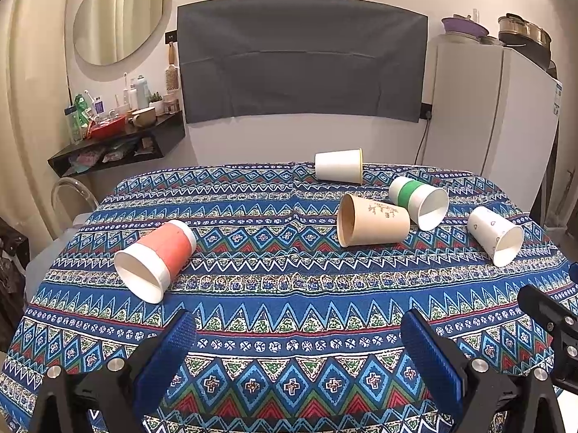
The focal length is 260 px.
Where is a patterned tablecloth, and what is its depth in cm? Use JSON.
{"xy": [298, 301], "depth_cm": 26.9}
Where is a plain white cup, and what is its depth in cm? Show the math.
Pixel: (339, 165)
Edge pixels: (315, 169), (362, 166)
Apparent span = √((362 − 315)² + (169 − 166)²) = 47 px
Actual span ≈ 9.1 cm
Depth = focal length × actual span ÷ apparent span = 260 × 9.1 ÷ 47 = 50.3 cm
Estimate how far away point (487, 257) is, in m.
0.33
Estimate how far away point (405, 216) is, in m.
0.32
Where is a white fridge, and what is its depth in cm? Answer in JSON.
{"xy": [492, 112], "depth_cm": 66.7}
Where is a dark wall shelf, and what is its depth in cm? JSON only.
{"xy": [120, 145], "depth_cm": 83.4}
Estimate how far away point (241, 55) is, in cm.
87.6
